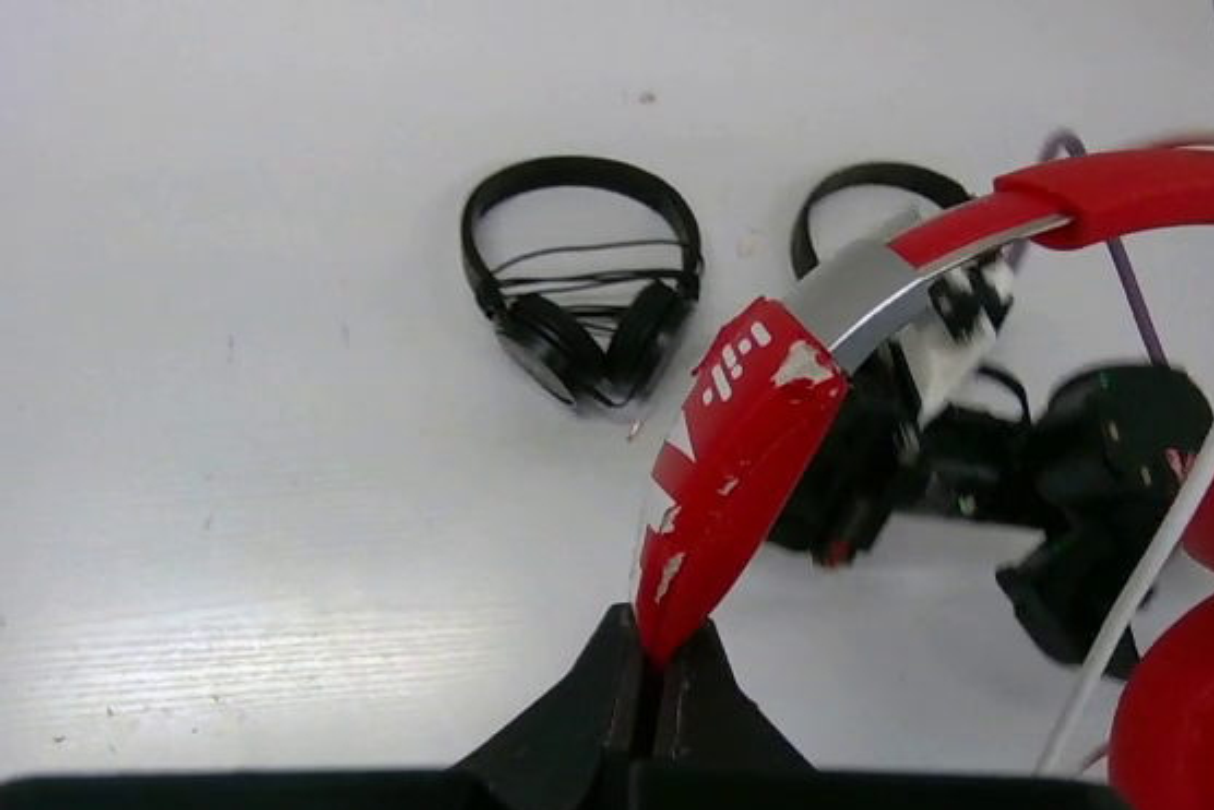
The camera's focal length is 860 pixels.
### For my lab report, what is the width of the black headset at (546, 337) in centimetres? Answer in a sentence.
Side to side, the width of the black headset at (546, 337) is about 13.8 cm.

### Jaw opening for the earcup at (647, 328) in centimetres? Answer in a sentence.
A grasp on the earcup at (647, 328) requires a jaw opening of about 3.1 cm.

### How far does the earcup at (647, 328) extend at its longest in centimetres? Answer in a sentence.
The length of the earcup at (647, 328) is about 6.5 cm.

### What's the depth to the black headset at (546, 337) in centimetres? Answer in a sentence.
The distance from the camera to the black headset at (546, 337) is 47.6 cm.

